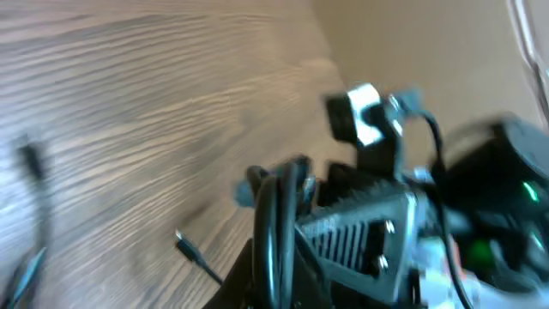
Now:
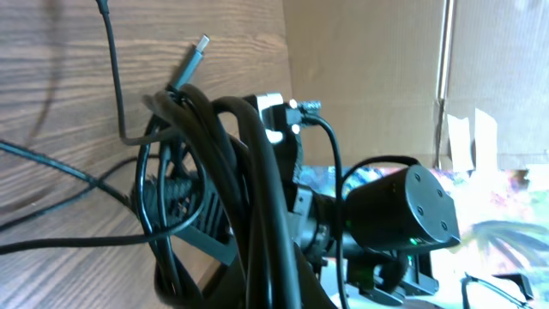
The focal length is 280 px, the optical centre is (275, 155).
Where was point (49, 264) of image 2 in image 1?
[150, 292]
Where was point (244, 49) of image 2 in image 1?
[289, 79]
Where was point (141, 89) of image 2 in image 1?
[200, 137]
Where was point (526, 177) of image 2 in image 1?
out of view
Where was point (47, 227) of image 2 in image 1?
[144, 262]
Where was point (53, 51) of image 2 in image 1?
[128, 125]
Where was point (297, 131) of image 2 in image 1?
moved
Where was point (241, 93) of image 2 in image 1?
[295, 119]
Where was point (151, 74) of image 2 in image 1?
[206, 123]
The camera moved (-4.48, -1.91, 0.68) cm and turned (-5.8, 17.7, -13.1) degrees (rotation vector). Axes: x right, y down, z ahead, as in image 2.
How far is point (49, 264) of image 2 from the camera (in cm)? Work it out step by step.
Match in image 1: (150, 292)
Lens distortion: small
Without the rotation = (150, 292) rotated by (5.8, -17.7, 13.1) degrees = (2, 238)
Shift in x = 2 - 49 = -47 px
Pixels from centre = 2 - 275 = -273 px
Depth = (focal length * move right - pixels from centre * move ahead) / shift = (280 * (-4.48) - (-273) * 0.68) / (-47) = (-1254.4 - (-185.64)) / (-47) = -1068.76 / (-47) = 22.7 cm
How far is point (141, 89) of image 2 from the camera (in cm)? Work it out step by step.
Match in image 1: (200, 137)
Lens distortion: small
Without the rotation = (200, 137) rotated by (5.8, -17.7, 13.1) degrees = (105, 73)
Shift in x = 105 - 141 = -36 px
Pixels from centre = 105 - 275 = -170 px
Depth = (focal length * move right - pixels from centre * move ahead) / shift = (280 * (-4.48) - (-170) * 0.68) / (-36) = (-1254.4 - (-115.6)) / (-36) = -1138.8 / (-36) = 31.6 cm
